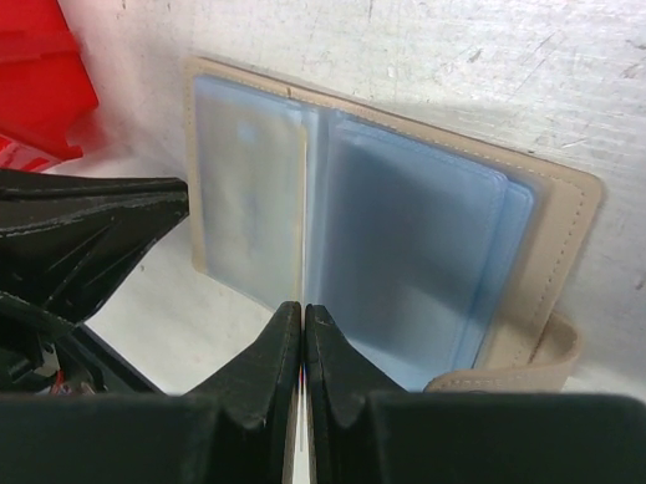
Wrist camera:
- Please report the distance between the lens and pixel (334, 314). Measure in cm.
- 19.4 cm
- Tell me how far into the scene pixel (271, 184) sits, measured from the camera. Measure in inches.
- 7.6 in
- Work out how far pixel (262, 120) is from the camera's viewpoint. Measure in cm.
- 18.6 cm
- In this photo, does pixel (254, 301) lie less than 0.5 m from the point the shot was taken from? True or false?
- true
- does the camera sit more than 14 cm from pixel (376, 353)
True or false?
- true
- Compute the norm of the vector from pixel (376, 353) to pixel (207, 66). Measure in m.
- 0.133 m
